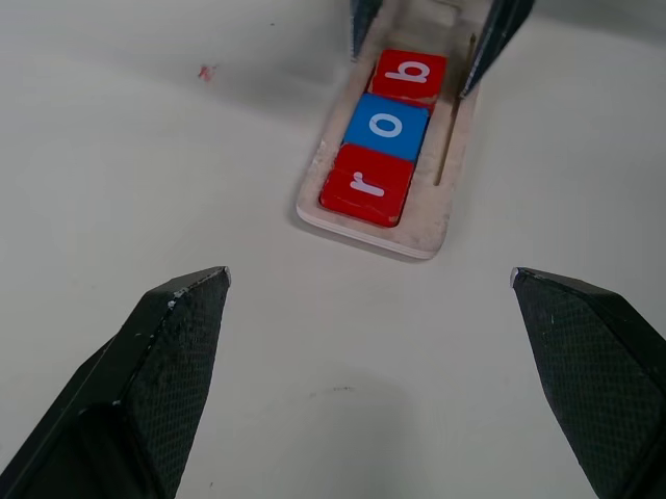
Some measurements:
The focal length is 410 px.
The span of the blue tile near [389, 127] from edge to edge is 0.030 m.
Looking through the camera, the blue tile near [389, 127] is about 0.172 m away.
